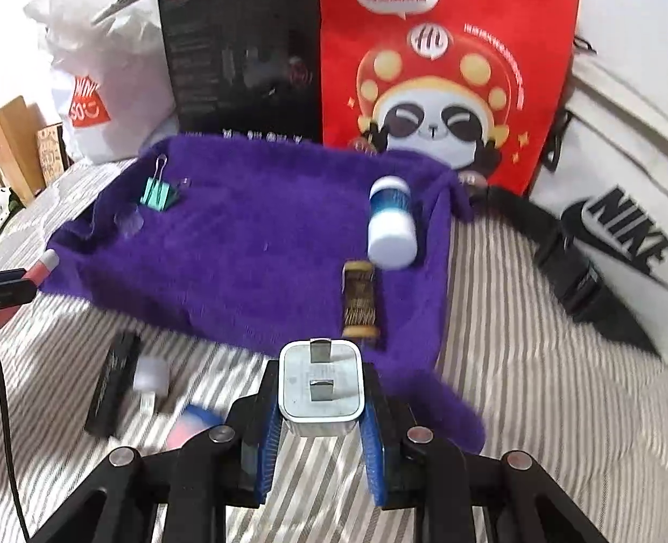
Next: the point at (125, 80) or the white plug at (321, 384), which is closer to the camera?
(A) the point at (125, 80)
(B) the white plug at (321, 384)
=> (B) the white plug at (321, 384)
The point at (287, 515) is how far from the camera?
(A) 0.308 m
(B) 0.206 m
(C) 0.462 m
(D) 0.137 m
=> (D) 0.137 m
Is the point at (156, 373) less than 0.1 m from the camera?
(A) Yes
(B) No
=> (B) No
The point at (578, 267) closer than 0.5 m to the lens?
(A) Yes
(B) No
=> (A) Yes
